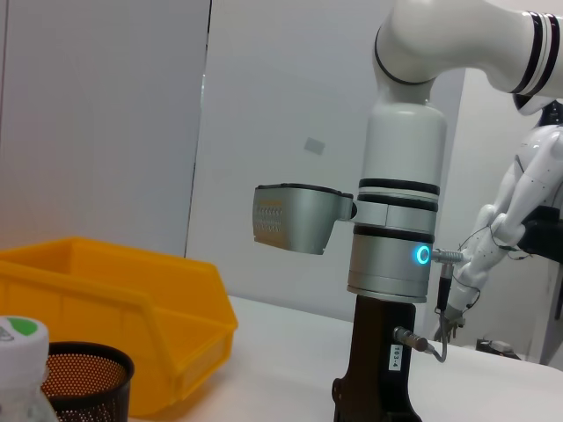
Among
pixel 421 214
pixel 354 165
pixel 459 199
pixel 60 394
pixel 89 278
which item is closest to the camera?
pixel 60 394

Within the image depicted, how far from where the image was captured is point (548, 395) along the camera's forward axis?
2.119ft

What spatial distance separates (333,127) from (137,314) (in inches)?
18.60

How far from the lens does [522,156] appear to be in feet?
6.309

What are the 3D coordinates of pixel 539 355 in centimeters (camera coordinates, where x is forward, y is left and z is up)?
(203.3, -99.2, -53.6)

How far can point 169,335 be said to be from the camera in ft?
1.917

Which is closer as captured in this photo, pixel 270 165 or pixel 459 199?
pixel 270 165

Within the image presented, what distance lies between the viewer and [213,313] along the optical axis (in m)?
0.576

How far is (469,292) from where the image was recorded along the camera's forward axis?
1.920m

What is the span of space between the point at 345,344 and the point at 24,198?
17.16 inches

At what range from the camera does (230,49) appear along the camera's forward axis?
847 millimetres

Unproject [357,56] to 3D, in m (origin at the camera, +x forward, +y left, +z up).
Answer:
(0.801, -0.122, 0.234)

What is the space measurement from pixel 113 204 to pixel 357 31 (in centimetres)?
43.1

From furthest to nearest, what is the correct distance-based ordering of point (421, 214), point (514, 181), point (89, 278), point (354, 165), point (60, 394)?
point (514, 181), point (354, 165), point (89, 278), point (421, 214), point (60, 394)

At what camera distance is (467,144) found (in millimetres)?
2489

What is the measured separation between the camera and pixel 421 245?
43.0 cm

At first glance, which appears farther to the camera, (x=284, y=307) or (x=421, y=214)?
(x=284, y=307)

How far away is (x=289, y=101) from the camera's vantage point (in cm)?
83.4

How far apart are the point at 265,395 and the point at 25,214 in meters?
0.307

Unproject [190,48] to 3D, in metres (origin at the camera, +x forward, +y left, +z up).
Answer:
(0.814, 0.129, 0.249)

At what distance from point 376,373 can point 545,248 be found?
171.8 centimetres

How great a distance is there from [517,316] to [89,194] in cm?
219.4

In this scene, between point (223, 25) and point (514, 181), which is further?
point (514, 181)
